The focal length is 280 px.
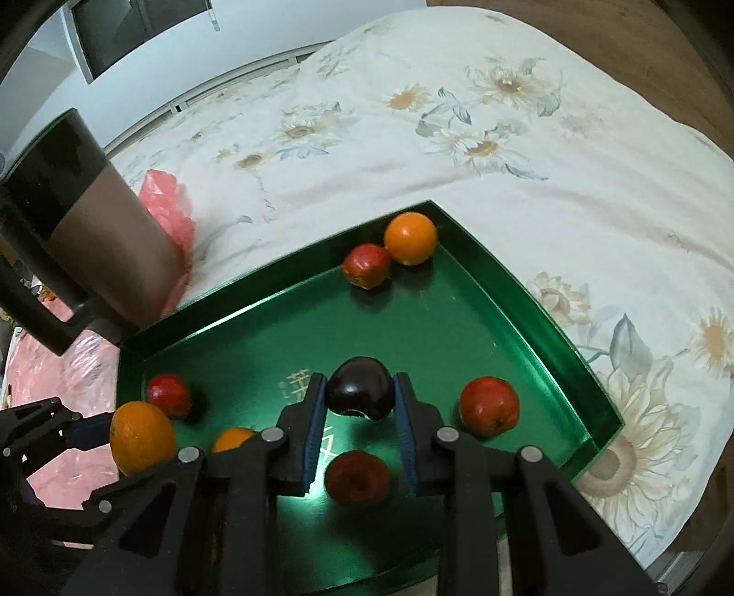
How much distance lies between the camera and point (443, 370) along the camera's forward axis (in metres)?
0.165

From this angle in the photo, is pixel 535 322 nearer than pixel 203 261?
Yes

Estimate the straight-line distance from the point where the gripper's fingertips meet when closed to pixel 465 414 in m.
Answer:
0.056

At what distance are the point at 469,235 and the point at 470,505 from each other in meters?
0.176

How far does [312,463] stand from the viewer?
7.5 cm

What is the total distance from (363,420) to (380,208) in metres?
0.185

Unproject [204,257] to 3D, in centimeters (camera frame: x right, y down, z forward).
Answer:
(-16.3, -5.3, 26.2)

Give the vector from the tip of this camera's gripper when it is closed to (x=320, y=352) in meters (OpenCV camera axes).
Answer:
(-0.027, -0.007, 0.055)

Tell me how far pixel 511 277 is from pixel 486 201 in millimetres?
115

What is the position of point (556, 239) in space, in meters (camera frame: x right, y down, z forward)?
(0.172, -0.060, 0.197)

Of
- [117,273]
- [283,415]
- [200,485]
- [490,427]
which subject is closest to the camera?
[200,485]

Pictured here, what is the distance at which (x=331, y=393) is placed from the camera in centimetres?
11.0

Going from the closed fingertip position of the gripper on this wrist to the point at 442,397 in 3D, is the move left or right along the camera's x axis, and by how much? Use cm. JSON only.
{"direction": "right", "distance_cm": 4.7}

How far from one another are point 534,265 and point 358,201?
0.171m

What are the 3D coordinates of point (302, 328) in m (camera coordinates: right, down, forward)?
(-0.040, 0.015, 0.197)

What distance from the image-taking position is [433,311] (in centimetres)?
19.0

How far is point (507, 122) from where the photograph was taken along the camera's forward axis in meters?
0.303

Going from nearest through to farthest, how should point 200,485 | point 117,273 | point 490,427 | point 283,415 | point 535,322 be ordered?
point 200,485, point 283,415, point 490,427, point 535,322, point 117,273

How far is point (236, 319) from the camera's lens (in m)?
0.211

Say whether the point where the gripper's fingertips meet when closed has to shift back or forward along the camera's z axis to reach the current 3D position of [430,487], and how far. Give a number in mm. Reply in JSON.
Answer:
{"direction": "back", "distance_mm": 64}

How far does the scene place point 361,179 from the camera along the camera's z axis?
0.276 meters

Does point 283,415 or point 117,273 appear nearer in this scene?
point 283,415

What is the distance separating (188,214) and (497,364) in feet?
1.271

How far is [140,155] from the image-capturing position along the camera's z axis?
661 millimetres

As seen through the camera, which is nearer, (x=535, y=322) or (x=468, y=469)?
(x=468, y=469)

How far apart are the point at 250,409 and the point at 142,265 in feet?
0.576

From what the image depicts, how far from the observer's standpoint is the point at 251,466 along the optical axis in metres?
0.063
